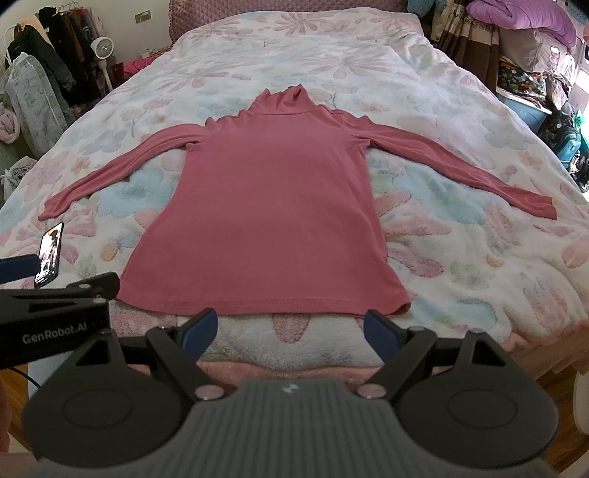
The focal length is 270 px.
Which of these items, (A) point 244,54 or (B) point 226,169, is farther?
(A) point 244,54

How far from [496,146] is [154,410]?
784 mm

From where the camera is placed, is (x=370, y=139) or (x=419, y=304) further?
(x=370, y=139)

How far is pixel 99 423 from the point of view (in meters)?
0.038

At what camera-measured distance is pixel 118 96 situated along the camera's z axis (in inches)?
37.01

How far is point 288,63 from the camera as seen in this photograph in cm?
90.5

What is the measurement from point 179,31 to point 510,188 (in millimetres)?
2406

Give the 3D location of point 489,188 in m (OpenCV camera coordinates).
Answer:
(0.386, -0.117, 0.429)

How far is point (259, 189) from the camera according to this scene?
430 millimetres

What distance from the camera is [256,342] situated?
11.47 inches

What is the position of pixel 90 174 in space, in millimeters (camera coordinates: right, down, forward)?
(-502, -185, 536)

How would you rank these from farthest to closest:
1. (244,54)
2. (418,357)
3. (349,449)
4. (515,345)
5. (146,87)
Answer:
(244,54) → (146,87) → (515,345) → (418,357) → (349,449)

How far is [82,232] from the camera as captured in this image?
1.374 feet

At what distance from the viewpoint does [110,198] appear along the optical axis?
0.469m

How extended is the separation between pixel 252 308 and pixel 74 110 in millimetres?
2650

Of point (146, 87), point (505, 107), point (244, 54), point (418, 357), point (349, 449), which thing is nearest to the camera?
point (349, 449)

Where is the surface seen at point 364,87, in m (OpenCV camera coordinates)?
(0.221, -0.484, 0.712)

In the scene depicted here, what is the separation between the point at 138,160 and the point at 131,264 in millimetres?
311

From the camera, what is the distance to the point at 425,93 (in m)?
0.675

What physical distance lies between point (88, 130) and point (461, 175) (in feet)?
3.762

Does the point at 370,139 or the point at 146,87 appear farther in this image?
the point at 146,87

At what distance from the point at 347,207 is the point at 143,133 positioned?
603 millimetres

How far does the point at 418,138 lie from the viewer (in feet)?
1.749
